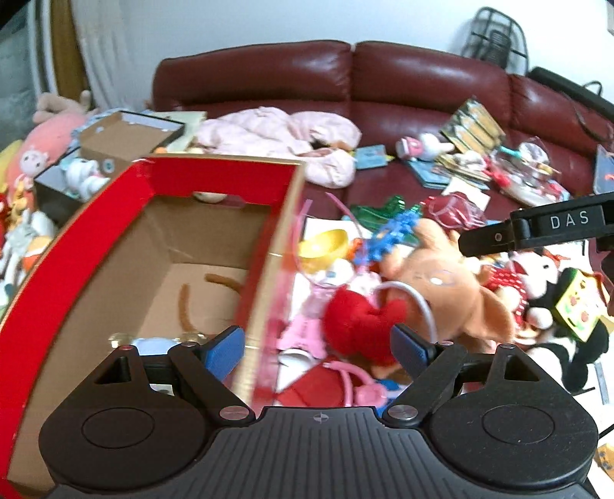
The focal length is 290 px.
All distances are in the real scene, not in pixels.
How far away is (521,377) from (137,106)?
1762 millimetres

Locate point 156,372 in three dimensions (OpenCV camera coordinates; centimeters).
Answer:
(-5.5, 3.9, 8.2)

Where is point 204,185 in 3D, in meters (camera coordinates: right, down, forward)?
(-0.166, -0.108, 0.387)

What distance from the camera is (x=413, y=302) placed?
337 millimetres

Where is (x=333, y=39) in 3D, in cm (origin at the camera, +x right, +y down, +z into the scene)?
(6.7, -98.4, 100.3)

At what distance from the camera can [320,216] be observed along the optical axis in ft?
2.388

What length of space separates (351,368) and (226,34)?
4.768 feet

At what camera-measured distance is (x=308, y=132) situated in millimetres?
974

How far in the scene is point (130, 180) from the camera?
0.346 m

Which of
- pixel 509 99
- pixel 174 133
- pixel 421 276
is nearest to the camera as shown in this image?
pixel 421 276

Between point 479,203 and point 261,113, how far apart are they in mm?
802

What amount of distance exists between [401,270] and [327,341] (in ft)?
0.478

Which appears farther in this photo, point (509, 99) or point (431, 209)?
point (509, 99)

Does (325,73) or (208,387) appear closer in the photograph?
(208,387)

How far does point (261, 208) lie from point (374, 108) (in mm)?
866

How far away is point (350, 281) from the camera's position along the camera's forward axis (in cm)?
39.3

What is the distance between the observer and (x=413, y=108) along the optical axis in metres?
1.008

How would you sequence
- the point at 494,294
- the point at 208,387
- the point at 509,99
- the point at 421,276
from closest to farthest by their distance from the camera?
the point at 208,387 < the point at 494,294 < the point at 421,276 < the point at 509,99

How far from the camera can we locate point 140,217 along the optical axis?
39.2 centimetres

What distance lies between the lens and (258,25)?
970mm

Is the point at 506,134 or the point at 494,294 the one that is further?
the point at 506,134

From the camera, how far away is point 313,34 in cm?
99.7

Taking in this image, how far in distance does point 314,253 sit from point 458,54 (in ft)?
4.070
